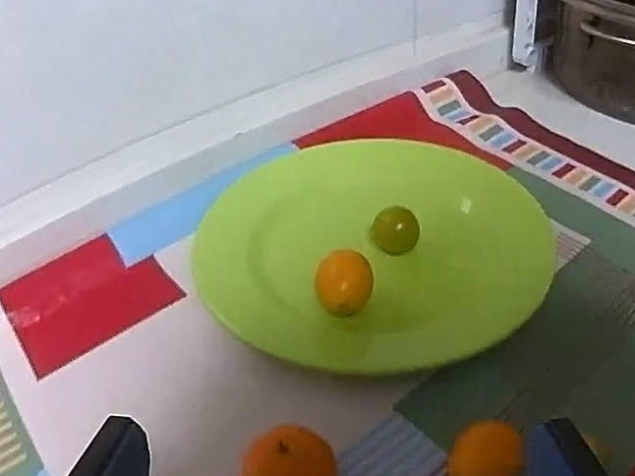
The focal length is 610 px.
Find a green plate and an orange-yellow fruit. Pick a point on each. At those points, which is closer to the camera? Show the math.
Green plate: pixel (479, 271), depth ~ 34.8 cm
Orange-yellow fruit: pixel (287, 467), depth ~ 23.1 cm
Depths: 23.1 < 34.8
Closer to the camera: orange-yellow fruit
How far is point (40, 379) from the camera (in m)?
0.31
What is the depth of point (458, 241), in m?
0.37
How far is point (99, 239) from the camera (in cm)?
37.5
